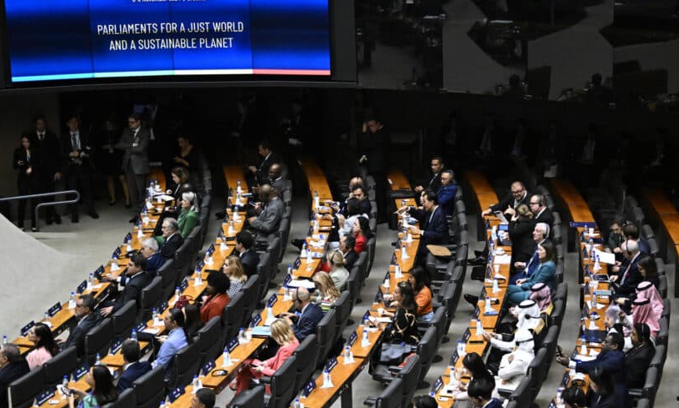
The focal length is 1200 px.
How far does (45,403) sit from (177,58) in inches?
305

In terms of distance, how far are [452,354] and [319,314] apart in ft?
4.92

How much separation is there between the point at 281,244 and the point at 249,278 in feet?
4.59

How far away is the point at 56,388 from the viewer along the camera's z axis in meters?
11.3

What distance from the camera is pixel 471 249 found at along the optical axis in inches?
631

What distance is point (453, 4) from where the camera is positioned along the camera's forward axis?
16.8 meters

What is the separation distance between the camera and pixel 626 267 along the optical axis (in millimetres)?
12765

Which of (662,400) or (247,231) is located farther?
(247,231)

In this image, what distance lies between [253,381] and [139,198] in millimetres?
7328

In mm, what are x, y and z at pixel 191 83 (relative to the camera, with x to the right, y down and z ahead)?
(-2183, -1778, 17713)

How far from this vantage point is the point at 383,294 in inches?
511

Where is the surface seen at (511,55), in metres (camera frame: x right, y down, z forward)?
(2.34, -2.02, 16.29)

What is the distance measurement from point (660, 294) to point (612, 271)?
40.8 inches

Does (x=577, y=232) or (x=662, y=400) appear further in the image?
(x=577, y=232)

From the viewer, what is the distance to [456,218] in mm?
15181

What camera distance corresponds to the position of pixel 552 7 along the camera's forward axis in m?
15.7

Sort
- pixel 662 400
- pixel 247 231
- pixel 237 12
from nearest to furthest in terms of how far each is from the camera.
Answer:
pixel 662 400, pixel 247 231, pixel 237 12

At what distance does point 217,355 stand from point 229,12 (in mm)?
6553

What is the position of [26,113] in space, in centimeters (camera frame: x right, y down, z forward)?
(-503, -144, 1937)

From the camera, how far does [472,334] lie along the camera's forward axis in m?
11.8

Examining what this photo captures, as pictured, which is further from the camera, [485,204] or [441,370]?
[485,204]

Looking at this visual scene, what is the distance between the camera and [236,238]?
1494cm

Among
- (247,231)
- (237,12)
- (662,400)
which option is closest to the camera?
(662,400)
